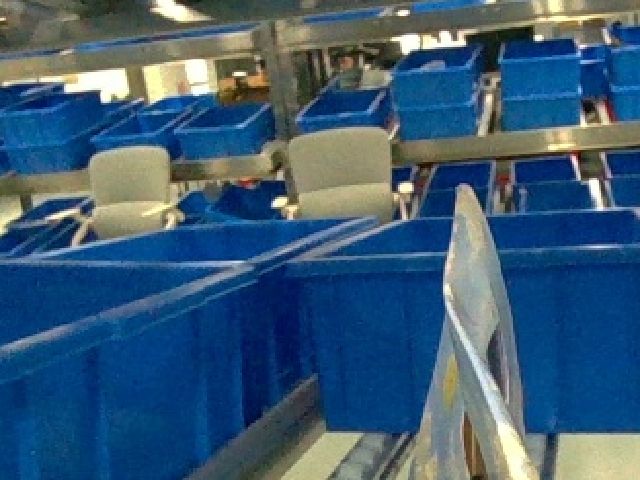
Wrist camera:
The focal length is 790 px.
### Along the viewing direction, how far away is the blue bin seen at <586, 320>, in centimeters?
65.7 cm

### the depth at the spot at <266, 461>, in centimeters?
68.9 cm

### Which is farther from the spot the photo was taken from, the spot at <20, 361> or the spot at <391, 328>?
the spot at <391, 328>

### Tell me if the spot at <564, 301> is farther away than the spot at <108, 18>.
no

